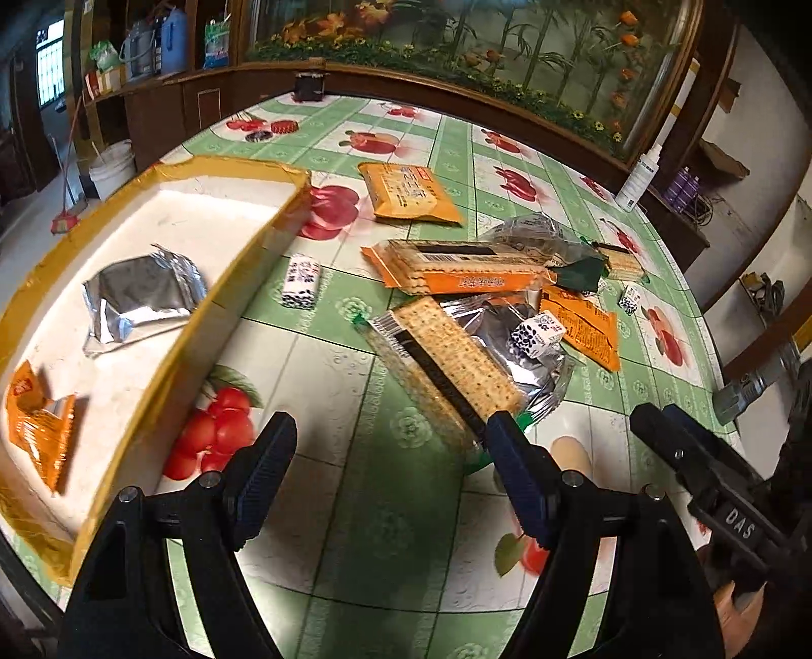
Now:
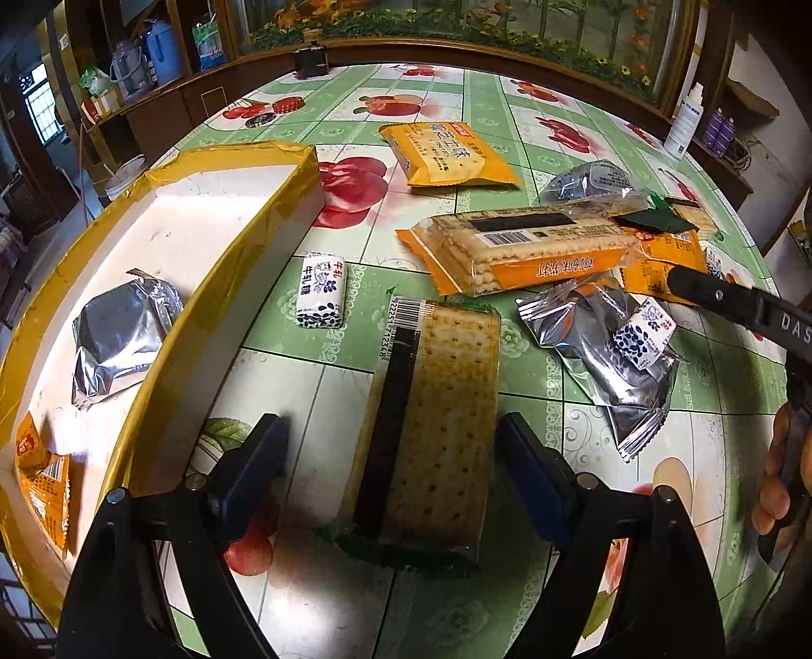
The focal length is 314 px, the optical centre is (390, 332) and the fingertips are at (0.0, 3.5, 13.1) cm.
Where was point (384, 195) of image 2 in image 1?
[354, 220]
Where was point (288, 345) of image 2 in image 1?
[274, 318]
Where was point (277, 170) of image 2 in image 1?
[278, 186]
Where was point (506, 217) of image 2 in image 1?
[443, 245]
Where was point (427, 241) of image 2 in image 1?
[382, 256]
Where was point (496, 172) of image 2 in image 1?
[445, 212]
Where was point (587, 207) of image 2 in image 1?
[512, 244]
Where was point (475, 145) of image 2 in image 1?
[432, 188]
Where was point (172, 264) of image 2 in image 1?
[181, 247]
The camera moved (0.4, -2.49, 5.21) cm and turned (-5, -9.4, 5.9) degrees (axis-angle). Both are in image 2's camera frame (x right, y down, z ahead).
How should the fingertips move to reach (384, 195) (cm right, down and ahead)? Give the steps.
Match in image 1: (354, 220)
Lens distortion: small
Without the rotation = (354, 220) rotated by (5, 9.4, -5.9) degrees = (392, 191)
Shift in x = 392 - 384 = 8 px, too small to triangulate
Estimated depth ≈ 18.9 cm
Right of the camera ≈ -0.4 cm
Down from the camera ≈ -8.9 cm
Offset = (right, down, depth) - fingertips = (-0.4, -8.9, 18.9) - (0.0, 3.5, 13.1) = (-0.4, -12.4, 5.8) cm
Would closing now pinch that exact spot? no
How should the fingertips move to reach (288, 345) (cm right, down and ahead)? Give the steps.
Match in image 1: (274, 318)
Lens distortion: small
Without the rotation = (274, 318) rotated by (5, 9.4, -5.9) degrees = (327, 301)
Shift in y = 301 - 345 = -44 px
Pixels from centre = 301 - 332 = -31 px
Depth = (focal length × move down - pixels from centre × move ahead) / shift = (314 × (-2.49) - (-31) × 5.21) / (-44) = (-781.86 - (-161.51)) / (-44) = -620.35 / (-44) = 14.1 cm
Right of the camera ≈ -4.8 cm
Down from the camera ≈ 0.6 cm
Offset = (right, down, depth) - fingertips = (-4.8, 0.6, 14.1) - (0.0, 3.5, 13.1) = (-4.8, -2.9, 1.0) cm
Would closing now pinch that exact spot? no
